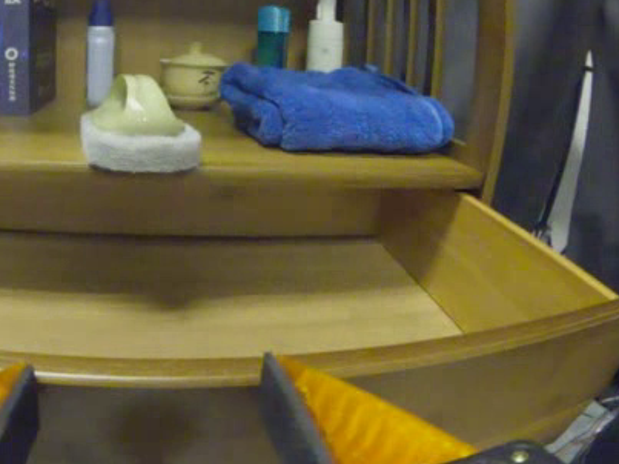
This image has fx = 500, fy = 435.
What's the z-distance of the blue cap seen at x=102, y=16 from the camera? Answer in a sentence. The distance from the camera to the blue cap seen at x=102, y=16 is 46.8 cm.
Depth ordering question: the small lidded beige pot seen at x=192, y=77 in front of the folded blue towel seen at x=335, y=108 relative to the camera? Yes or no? No.
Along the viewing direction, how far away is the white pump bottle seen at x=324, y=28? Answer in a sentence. The depth of the white pump bottle seen at x=324, y=28 is 56.9 cm.
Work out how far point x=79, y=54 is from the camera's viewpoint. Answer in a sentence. Looking through the camera, point x=79, y=54 is about 55.3 cm away.
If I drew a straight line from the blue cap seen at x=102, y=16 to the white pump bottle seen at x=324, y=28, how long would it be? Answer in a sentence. The direct distance between the blue cap seen at x=102, y=16 and the white pump bottle seen at x=324, y=28 works out to 26.7 cm.
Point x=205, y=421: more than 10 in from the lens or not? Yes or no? No.
